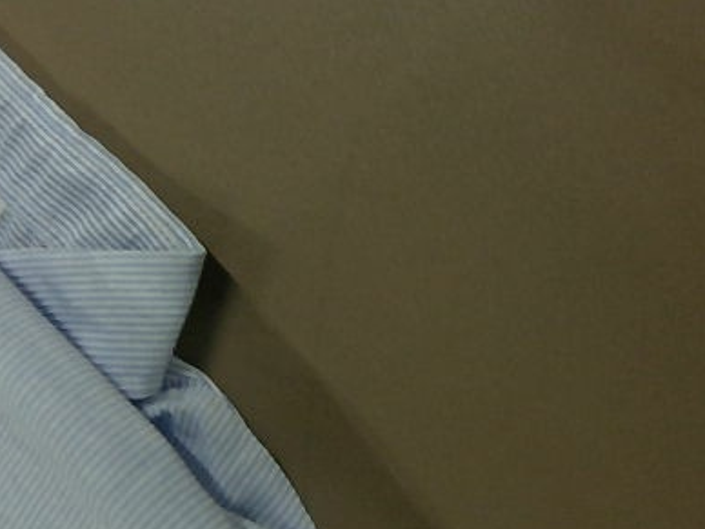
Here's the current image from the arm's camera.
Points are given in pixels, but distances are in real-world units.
Going straight from the spot at pixel (700, 509) to the spot at pixel (313, 22) covers 17 cm.
Going straight from the spot at pixel (702, 26) to the spot at pixel (35, 459) covers 23 cm.
Going straight from the spot at pixel (111, 199) to the spot at pixel (84, 511) covers 10 cm.
From the lens, the spot at pixel (84, 511) is about 25 cm away.
The camera sees the spot at pixel (487, 339) at a depth of 23 cm.
The difference in camera distance, the spot at pixel (313, 22) minus the spot at pixel (702, 26), is 3 cm.
In terms of distance to the camera, between the spot at pixel (111, 199) and the spot at pixel (700, 509) the larger belongs to the spot at pixel (111, 199).
